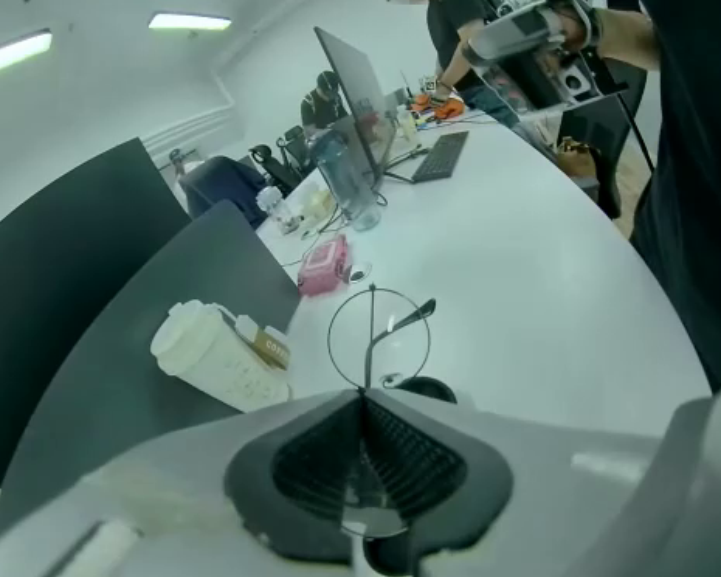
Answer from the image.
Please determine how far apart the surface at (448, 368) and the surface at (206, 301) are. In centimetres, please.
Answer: ~32.6 centimetres
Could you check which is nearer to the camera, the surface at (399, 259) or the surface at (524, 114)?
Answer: the surface at (524, 114)
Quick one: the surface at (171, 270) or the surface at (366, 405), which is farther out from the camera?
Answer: the surface at (171, 270)
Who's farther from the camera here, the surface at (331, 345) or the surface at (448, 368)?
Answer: the surface at (331, 345)
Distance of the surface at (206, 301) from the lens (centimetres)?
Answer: ~28.7 centimetres
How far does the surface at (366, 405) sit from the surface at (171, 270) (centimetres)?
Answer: ~29.5 centimetres
